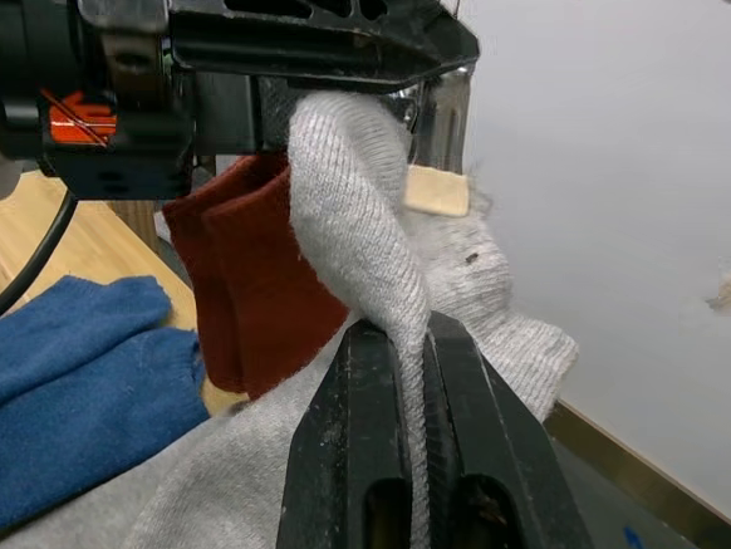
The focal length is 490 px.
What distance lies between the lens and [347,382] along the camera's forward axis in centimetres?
7.0

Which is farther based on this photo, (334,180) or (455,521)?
(334,180)

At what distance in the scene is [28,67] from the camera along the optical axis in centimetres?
9.7

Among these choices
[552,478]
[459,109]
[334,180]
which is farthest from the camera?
[459,109]

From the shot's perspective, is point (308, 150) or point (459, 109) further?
point (459, 109)

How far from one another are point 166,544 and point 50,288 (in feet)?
1.035

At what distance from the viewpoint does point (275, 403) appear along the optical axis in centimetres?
10.1

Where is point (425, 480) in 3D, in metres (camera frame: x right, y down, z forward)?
(0.009, 0.030, 0.071)

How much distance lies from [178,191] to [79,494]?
0.208 metres

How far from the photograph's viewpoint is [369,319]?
3.36 inches

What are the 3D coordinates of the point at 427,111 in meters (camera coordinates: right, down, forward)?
(0.017, -0.044, 0.131)

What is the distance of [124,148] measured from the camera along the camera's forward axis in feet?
0.352

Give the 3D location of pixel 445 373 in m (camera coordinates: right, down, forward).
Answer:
(0.012, 0.014, 0.072)

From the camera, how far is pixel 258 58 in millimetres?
100

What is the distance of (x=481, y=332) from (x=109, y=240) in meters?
0.401

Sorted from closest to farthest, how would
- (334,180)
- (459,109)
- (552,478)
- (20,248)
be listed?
(552,478)
(334,180)
(459,109)
(20,248)

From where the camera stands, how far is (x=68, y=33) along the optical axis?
96 mm

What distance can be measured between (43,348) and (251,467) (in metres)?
0.284

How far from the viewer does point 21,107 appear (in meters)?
0.100

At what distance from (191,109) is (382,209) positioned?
0.053m

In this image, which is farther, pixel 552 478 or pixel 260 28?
pixel 260 28

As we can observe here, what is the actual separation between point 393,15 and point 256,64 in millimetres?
32

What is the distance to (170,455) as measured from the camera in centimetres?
27.3
